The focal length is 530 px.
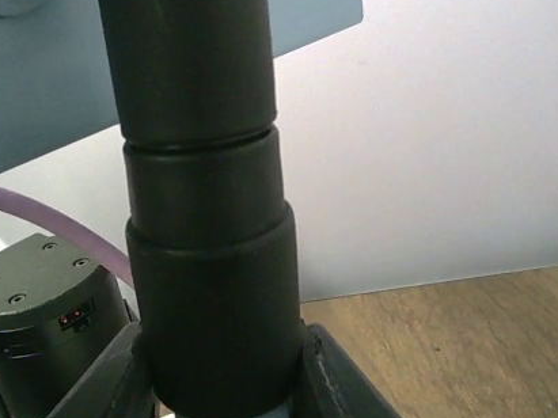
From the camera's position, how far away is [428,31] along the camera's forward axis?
0.670 meters

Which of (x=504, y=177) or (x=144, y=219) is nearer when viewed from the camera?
(x=144, y=219)

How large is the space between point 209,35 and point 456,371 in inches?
23.98

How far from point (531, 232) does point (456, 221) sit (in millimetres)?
110

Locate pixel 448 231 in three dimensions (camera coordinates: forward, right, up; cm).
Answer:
(79.5, 24.0, -3.0)

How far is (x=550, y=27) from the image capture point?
2.233ft

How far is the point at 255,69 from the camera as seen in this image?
67mm

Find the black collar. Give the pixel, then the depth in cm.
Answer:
(198, 247), 7.0 cm

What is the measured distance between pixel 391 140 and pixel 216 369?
2.233ft

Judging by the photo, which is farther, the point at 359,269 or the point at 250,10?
the point at 359,269

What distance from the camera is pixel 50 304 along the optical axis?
0.594 feet

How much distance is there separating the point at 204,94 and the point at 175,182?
0.012 meters

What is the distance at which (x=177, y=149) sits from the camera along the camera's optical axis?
0.217 feet

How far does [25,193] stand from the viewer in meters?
0.717

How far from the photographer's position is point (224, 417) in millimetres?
80

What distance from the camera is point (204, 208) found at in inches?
2.69

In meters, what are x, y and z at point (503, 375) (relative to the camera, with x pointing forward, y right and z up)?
(0.594, 0.230, -0.171)

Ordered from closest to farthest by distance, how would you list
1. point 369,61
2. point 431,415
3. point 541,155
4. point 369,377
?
1. point 431,415
2. point 369,377
3. point 369,61
4. point 541,155
